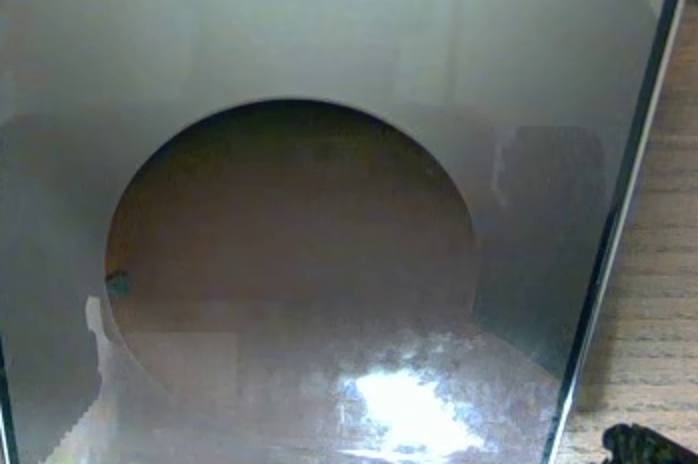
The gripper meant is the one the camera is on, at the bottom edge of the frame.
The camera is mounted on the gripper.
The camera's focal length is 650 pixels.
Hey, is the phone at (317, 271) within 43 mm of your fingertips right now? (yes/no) Yes
